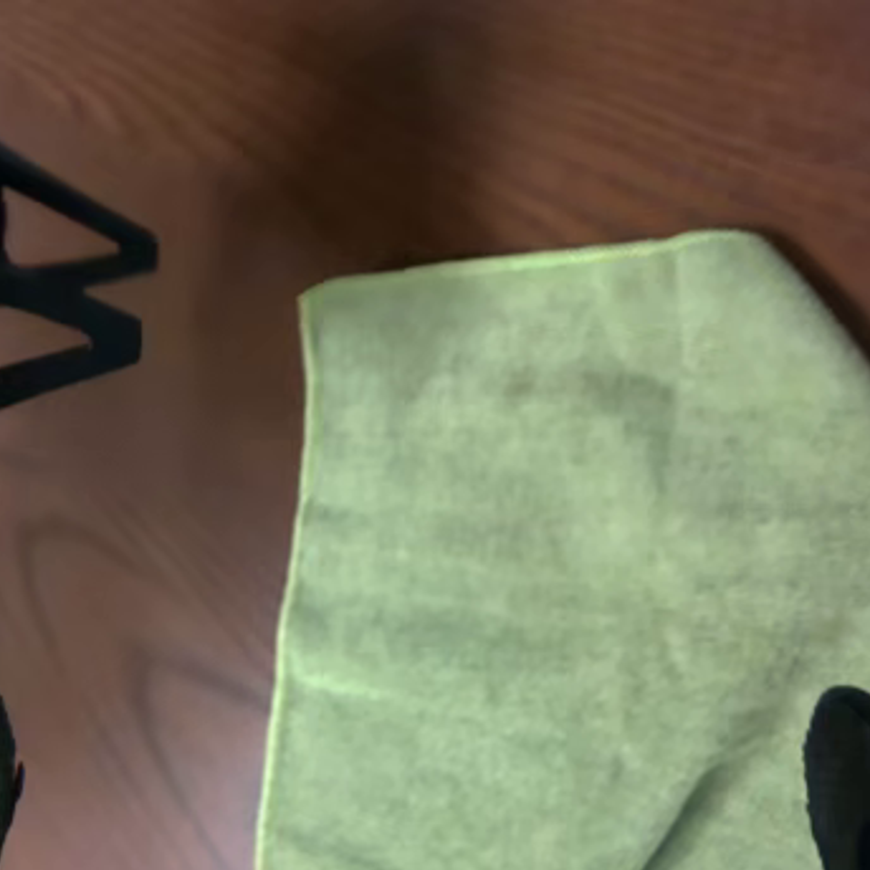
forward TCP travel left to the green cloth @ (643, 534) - 16.7 centimetres.
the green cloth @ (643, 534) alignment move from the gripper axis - Right by 8.1 centimetres and down by 6.8 centimetres.
